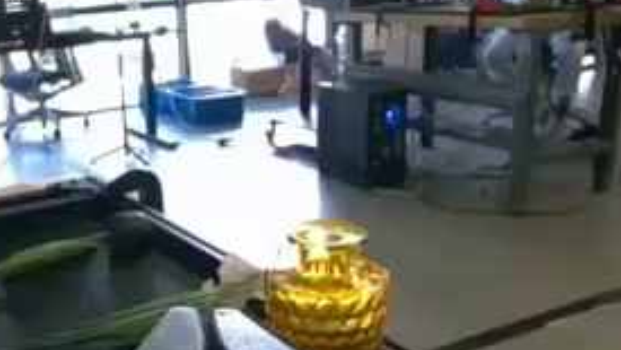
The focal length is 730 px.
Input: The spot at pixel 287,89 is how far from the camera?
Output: Depth: 5.67 m.
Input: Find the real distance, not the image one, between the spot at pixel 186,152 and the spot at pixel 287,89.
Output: Roughly 1.28 m.
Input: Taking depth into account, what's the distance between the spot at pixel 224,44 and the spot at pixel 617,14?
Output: About 2.65 m apart.
